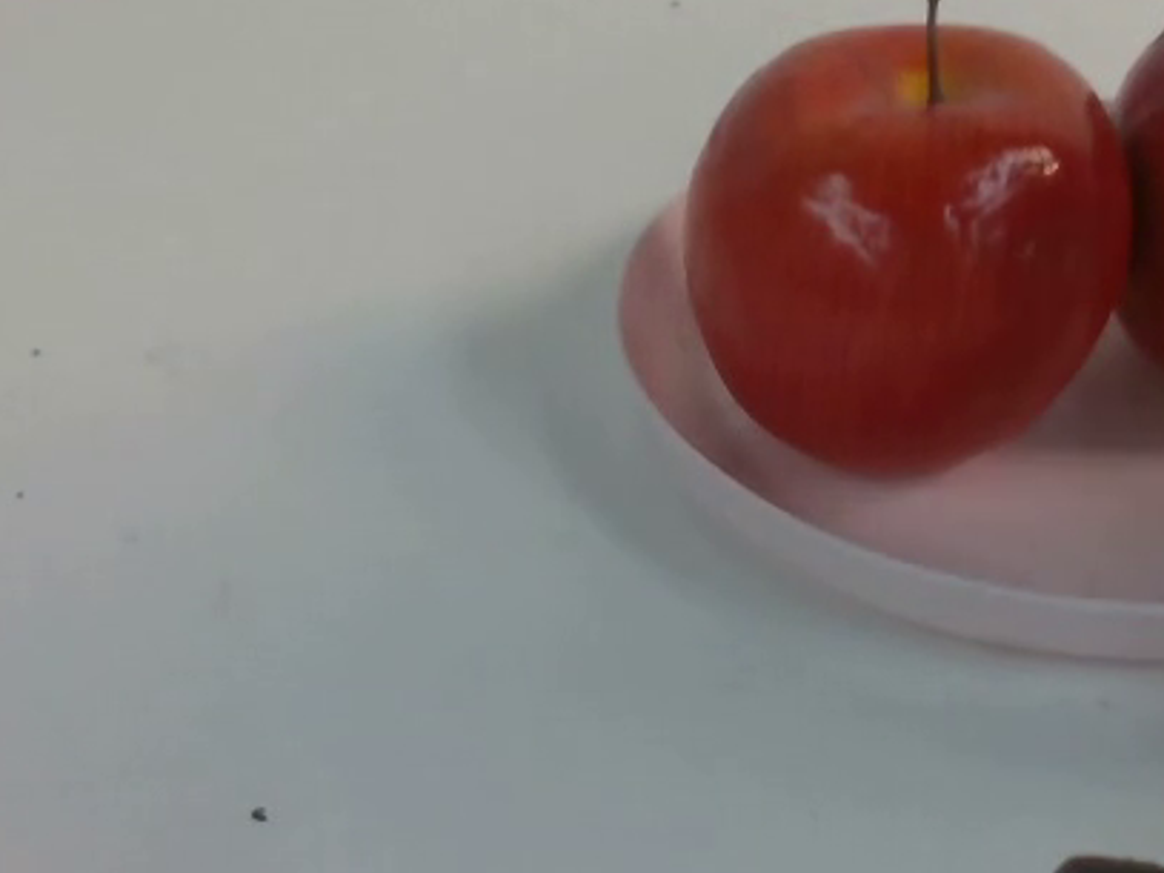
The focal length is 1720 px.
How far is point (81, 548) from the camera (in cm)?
34.4
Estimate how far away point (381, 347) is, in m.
0.391
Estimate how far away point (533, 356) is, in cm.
38.5
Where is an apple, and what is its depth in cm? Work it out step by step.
Location: (910, 196)
Edge pixels: (700, 332), (1119, 147)
Size in pixels = √((1119 − 700)² + (332 − 147)²) = 458 px
Actual size ≈ 8.0 cm
Depth = focal length × actual size ÷ size in pixels = 1720 × 8.0 ÷ 458 = 30.0 cm
